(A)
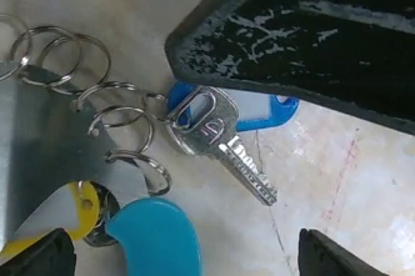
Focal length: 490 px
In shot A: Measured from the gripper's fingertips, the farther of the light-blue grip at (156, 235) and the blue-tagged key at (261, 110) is the blue-tagged key.
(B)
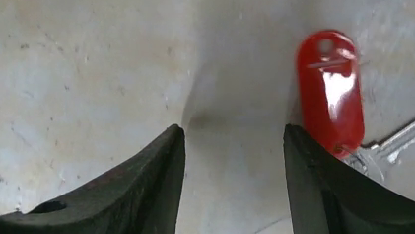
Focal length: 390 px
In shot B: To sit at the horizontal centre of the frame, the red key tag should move left.
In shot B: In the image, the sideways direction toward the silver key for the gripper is right.
